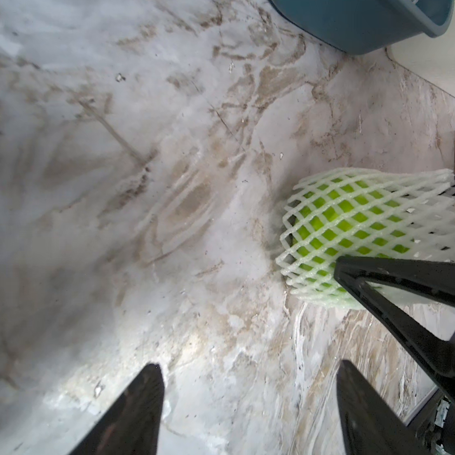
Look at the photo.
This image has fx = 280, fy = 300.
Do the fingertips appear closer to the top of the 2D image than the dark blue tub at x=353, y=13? No.
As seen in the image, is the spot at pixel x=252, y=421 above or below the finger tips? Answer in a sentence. The spot at pixel x=252, y=421 appears below the finger tips in the image.
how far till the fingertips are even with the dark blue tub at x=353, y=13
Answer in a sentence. Measured along the approach axis, the fingertips are short of the dark blue tub at x=353, y=13 by 5.4in.
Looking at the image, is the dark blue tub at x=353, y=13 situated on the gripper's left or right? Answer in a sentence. In this image, the dark blue tub at x=353, y=13 sits on the gripper's right.
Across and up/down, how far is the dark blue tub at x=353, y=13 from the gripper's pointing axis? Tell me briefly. Shift 2.4in to the right and 4.6in up.
